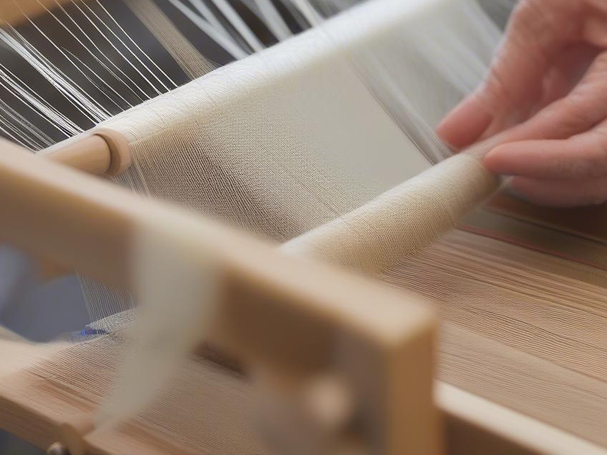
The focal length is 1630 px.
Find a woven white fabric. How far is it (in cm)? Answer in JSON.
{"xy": [316, 111], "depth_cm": 66.1}
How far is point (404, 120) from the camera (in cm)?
68.8
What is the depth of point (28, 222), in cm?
53.7
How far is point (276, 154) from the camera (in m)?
0.636
